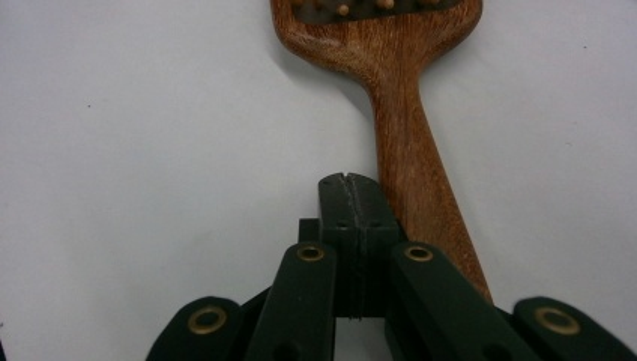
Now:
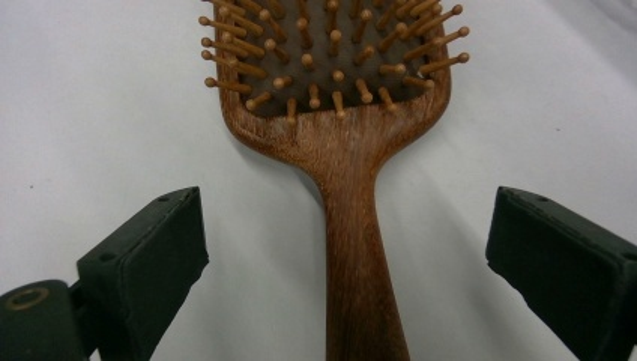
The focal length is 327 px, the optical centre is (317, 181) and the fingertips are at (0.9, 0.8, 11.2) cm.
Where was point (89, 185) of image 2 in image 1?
[142, 103]
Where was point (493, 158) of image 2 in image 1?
[526, 72]
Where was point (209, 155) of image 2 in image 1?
[256, 76]
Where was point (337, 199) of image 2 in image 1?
[385, 88]
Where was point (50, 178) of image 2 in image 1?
[106, 98]
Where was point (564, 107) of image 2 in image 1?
[588, 29]
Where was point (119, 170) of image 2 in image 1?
[171, 90]
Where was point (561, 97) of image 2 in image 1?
[584, 21]
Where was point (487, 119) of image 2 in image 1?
[516, 41]
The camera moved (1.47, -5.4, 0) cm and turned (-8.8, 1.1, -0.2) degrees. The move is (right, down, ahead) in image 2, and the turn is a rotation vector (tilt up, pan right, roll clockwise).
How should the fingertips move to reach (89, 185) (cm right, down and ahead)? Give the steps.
In image 1: (142, 103)
Lens distortion: small
Without the rotation = (142, 103) rotated by (8.8, -1.1, 0.2) degrees = (125, 46)
Disparity in y = 46 - 185 = -139 px
Pixels from centre = 46 - 181 = -135 px
Depth = (focal length * move down - pixels from centre * move ahead) / disparity = (327 * (-5.4) - (-135) * 0) / (-139) = (-1765.8 - 0) / (-139) = -1765.8 / (-139) = 12.7 cm
Right of the camera = (x - centre x) * depth / focal length = (89 - 317) * 12.7 / 327 = -8.9 cm
Down from the camera = (y - centre y) * depth / focal length = (185 - 181) * 12.7 / 327 = 0.2 cm
From the fingertips = (right, down, depth) - fingertips = (-8.9, 0.2, 12.7) - (0.9, 0.8, 11.2) = (-9.8, -0.6, 1.5) cm
Is that point where the fingertips would close? no
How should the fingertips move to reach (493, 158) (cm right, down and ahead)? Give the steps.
In image 1: (526, 72)
Lens distortion: small
Without the rotation = (526, 72) rotated by (8.8, -1.1, 0.2) degrees = (531, 15)
Disparity in y = 15 - 158 = -143 px
Pixels from centre = 15 - 181 = -166 px
Depth = (focal length * move down - pixels from centre * move ahead) / disparity = (327 * (-5.4) - (-166) * 0) / (-143) = (-1765.8 - 0) / (-143) = -1765.8 / (-143) = 12.3 cm
Right of the camera = (x - centre x) * depth / focal length = (493 - 317) * 12.3 / 327 = 6.6 cm
Down from the camera = (y - centre y) * depth / focal length = (158 - 181) * 12.3 / 327 = -0.9 cm
From the fingertips = (right, down, depth) - fingertips = (6.6, -0.9, 12.3) - (0.9, 0.8, 11.2) = (5.7, -1.7, 1.1) cm
Is that point where the fingertips would close? no
